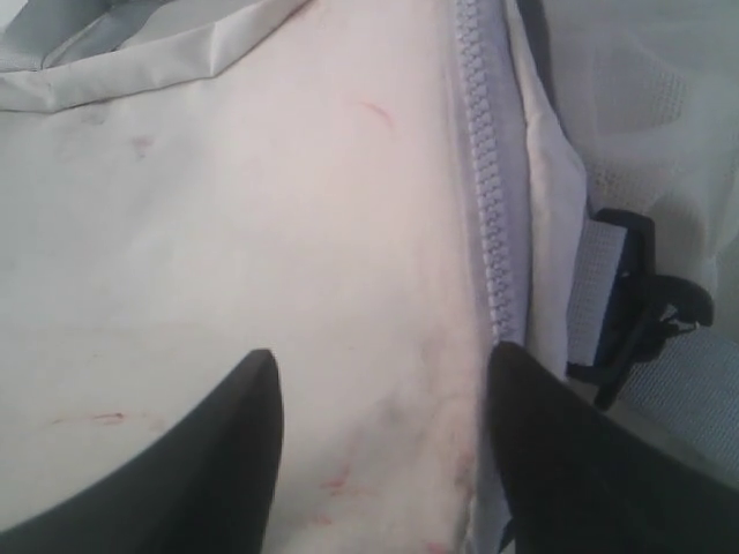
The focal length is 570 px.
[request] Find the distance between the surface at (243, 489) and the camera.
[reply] Depth: 0.093 m.
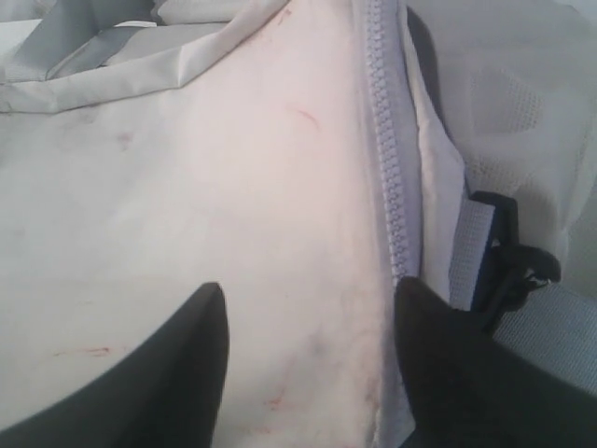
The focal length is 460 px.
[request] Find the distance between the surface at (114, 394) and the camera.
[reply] Depth: 0.072 m.
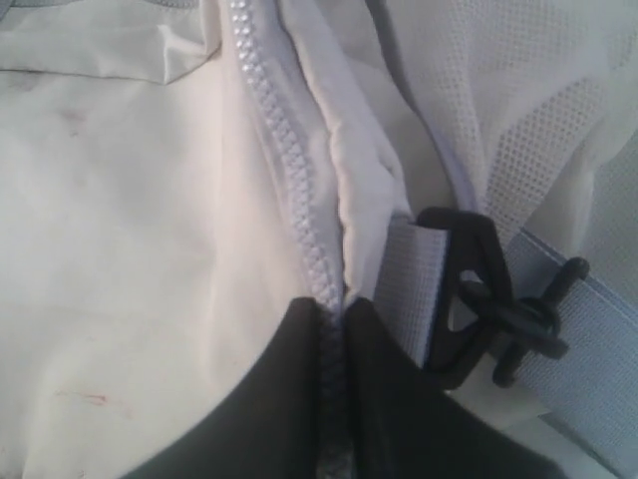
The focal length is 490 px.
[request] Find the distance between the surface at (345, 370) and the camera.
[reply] Depth: 0.085 m.
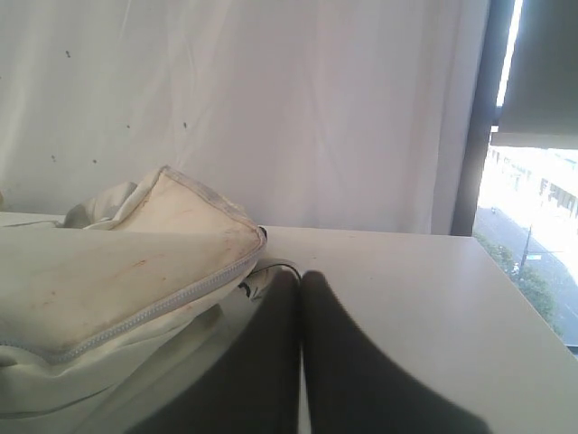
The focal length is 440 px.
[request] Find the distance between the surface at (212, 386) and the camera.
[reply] Depth: 0.069 m.
